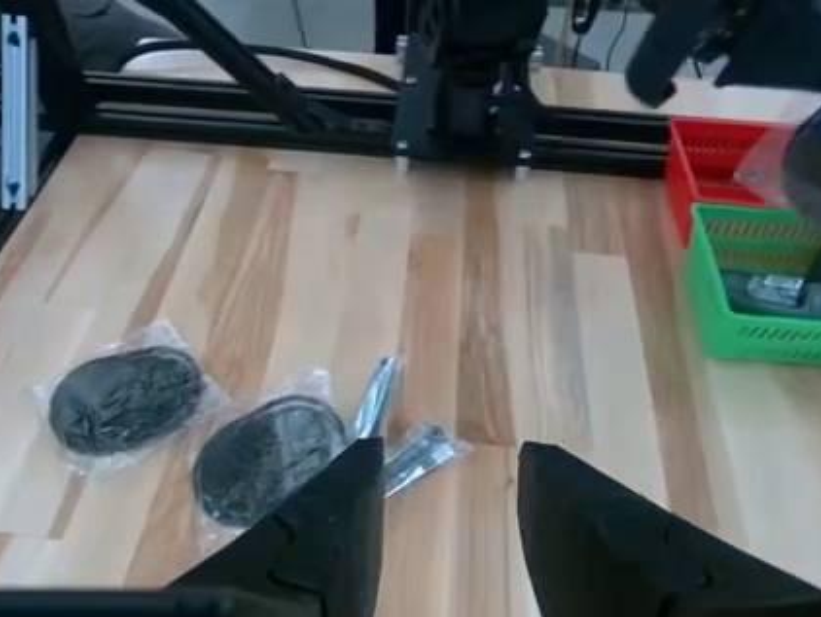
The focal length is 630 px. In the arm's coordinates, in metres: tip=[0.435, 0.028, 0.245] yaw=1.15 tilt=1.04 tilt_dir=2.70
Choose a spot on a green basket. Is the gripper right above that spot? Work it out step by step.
Green basket: at (820, 294)
Where the gripper would land: below the image
Error right in the image: about 0.292 m
Error up in the image: about 0.251 m
Image right, in the arm's axes = (cos(yaw), sin(yaw)) = (cos(1.15), sin(1.15)) = (0.408, 0.913)
Image up, in the arm's axes = (-sin(yaw), cos(yaw)) = (-0.913, 0.408)
Move = error right * image right + error up * image up = 0.292 * (0.408, 0.913) + 0.251 * (-0.913, 0.408) = (-0.110, 0.369) m
Goal = tip + move = (0.435, 0.028) + (-0.110, 0.369) = (0.325, 0.397) m
Length of the move = sqrt((-0.110)^2 + 0.369^2) = 0.385 m
Lined up (within 0.02 m)? 0.385 >= 0.02, so no
